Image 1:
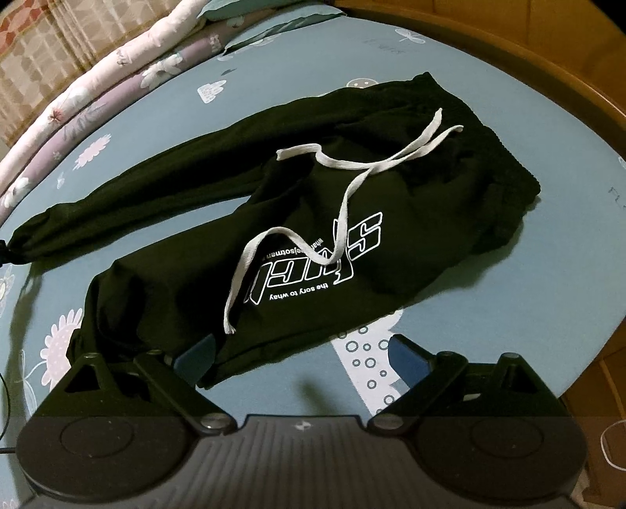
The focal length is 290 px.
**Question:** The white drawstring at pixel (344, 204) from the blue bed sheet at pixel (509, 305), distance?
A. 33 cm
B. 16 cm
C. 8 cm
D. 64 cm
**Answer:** B

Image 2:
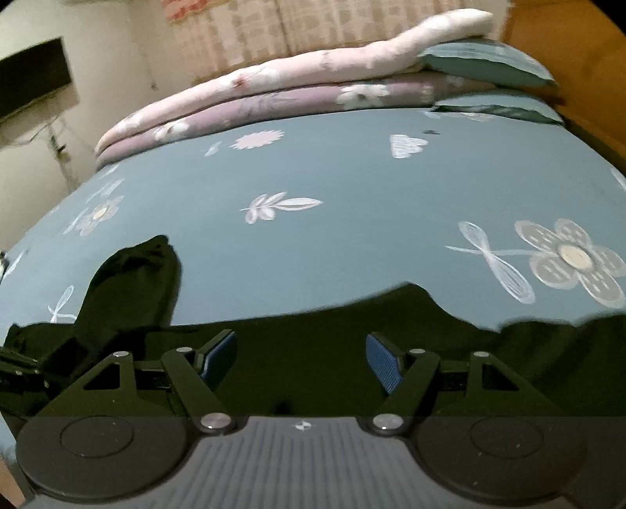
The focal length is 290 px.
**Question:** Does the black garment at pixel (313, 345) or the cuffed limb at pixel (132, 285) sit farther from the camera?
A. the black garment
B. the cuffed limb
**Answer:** B

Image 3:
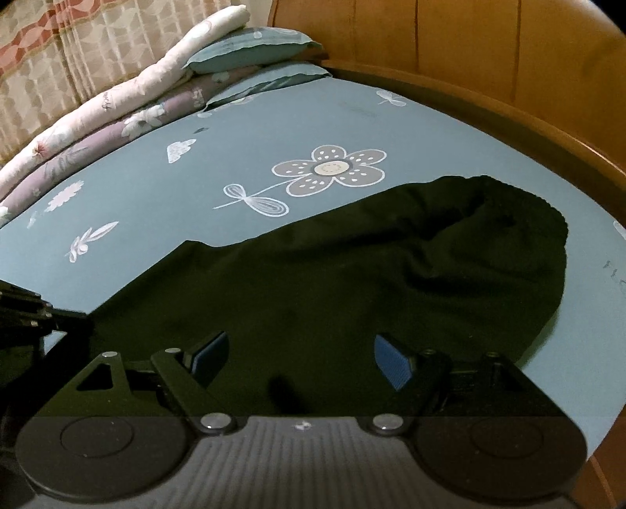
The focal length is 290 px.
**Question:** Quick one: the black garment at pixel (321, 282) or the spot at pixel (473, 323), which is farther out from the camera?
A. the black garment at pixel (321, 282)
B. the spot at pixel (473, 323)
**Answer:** A

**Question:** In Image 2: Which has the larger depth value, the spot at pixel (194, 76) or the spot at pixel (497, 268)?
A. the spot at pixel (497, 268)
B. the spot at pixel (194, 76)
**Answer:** B

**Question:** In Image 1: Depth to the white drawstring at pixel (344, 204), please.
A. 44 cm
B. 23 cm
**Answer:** B

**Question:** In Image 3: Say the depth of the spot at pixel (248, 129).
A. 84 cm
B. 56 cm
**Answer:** B

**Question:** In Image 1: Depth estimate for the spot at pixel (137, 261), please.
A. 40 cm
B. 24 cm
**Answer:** B

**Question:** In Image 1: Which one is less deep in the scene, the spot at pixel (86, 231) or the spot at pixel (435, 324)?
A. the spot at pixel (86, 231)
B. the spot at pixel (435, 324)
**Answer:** B

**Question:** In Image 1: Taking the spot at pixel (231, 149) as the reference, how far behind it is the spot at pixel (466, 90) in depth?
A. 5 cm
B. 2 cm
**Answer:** A

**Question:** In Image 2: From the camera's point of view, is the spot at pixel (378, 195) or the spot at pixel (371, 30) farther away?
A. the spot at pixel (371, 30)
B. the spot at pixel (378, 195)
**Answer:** A

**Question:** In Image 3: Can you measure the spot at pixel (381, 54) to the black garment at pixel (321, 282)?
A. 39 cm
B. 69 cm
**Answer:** B

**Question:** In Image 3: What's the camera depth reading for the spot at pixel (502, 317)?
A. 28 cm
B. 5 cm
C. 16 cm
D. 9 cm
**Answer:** C

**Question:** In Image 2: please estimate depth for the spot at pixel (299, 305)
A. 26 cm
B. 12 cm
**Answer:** A

